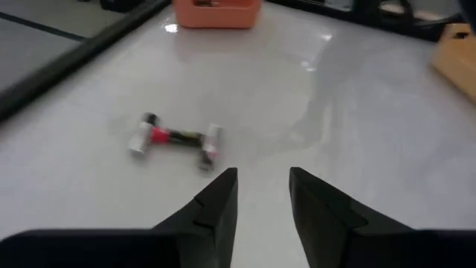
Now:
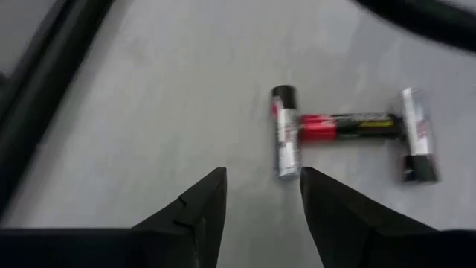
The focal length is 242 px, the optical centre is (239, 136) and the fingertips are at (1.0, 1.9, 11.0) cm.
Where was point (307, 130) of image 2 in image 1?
[155, 133]
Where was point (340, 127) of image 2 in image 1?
[172, 134]
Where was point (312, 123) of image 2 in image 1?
[158, 130]
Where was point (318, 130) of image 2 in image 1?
[160, 134]
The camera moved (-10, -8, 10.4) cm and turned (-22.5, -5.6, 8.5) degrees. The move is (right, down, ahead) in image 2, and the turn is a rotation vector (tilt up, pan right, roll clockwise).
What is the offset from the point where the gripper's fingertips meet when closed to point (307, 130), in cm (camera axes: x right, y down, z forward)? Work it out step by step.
Match in image 1: (155, 133)
Lens distortion: small
Corrected for the turn = (155, 133) rotated by (22.5, 5.6, -8.5) degrees = (169, 46)
Disparity in x = 169 - 307 = -138 px
Pixels from centre = 169 - 239 = -70 px
Depth = (focal length * move right - pixels from centre * move ahead) / disparity = (242 * (-10) - (-70) * 10.4) / (-138) = (-2420 - (-728)) / (-138) = -1692 / (-138) = 12.3 cm
Right of the camera = (x - centre x) * depth / focal length = (307 - 239) * 12.3 / 242 = 3.5 cm
Down from the camera = (y - centre y) * depth / focal length = (130 - 136) * 12.3 / 242 = -0.3 cm
Offset = (right, down, depth) - fingertips = (3.5, -0.3, 12.3) - (1.0, 1.9, 11.0) = (2.5, -2.2, 1.3) cm
Is that point where the fingertips would close? no
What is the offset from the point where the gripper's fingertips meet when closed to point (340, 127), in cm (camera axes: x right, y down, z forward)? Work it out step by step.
Match in image 1: (172, 134)
Lens distortion: small
Corrected for the turn = (172, 134) rotated by (22.5, 5.6, -8.5) degrees = (186, 44)
Disparity in x = 186 - 340 = -154 px
Pixels from centre = 186 - 239 = -53 px
Depth = (focal length * move right - pixels from centre * move ahead) / disparity = (242 * (-10) - (-53) * 10.4) / (-154) = (-2420 - (-551.2)) / (-154) = -1868.8 / (-154) = 12.1 cm
Right of the camera = (x - centre x) * depth / focal length = (340 - 239) * 12.1 / 242 = 5.0 cm
Down from the camera = (y - centre y) * depth / focal length = (127 - 136) * 12.1 / 242 = -0.4 cm
Offset = (right, down, depth) - fingertips = (5.0, -0.4, 12.1) - (1.0, 1.9, 11.0) = (4.0, -2.3, 1.1) cm
Is that point where the fingertips would close? no
